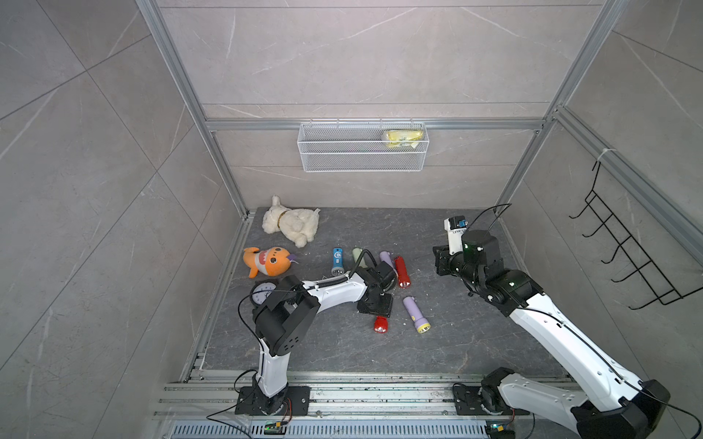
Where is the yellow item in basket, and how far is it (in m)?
(400, 137), 0.861 m
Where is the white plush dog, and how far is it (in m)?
(300, 225), 1.044 m
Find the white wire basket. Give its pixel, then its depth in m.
(381, 146), 0.918 m
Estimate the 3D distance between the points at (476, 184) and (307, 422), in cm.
107.1
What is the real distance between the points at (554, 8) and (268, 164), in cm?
100.9
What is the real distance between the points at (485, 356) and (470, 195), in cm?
68.1
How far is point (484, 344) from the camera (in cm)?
85.5
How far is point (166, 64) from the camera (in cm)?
77.7
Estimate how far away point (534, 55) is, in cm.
78.2
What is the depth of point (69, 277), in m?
0.520
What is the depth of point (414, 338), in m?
0.868
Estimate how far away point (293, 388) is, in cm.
76.6
